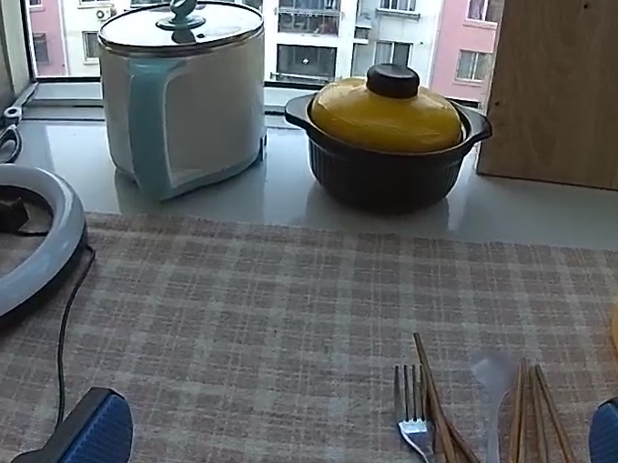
Taking its longest dimension, the yellow lid at 385,114 measures about 0.140 metres.
